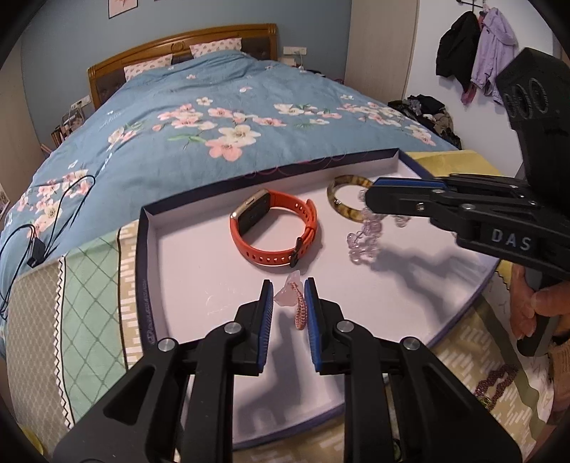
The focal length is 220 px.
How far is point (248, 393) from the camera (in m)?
0.102
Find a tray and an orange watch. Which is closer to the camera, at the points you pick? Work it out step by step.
Tray: at (195, 279), depth ≈ 15.2 cm
Orange watch: at (256, 206), depth ≈ 17.5 cm
Compare the depths: 15.2 < 17.5
Answer: tray
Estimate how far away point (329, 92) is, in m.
0.842
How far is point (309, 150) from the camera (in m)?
0.417
